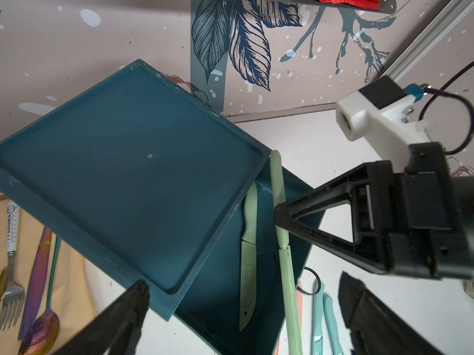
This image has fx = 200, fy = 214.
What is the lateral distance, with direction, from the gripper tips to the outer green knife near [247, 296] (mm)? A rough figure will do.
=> right by 3
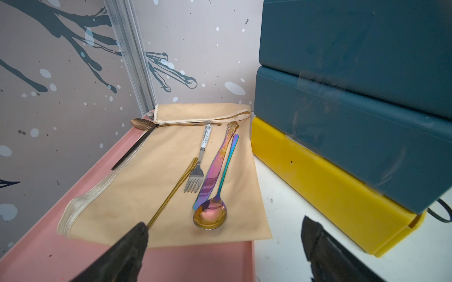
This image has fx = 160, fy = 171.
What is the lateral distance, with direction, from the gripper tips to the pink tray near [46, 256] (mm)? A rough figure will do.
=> left by 197
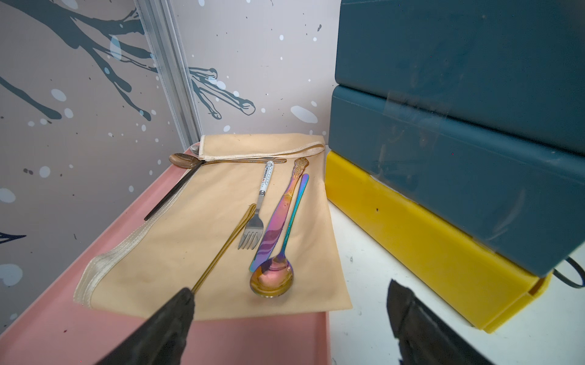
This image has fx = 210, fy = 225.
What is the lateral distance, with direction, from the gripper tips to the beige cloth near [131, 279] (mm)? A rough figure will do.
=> left by 159
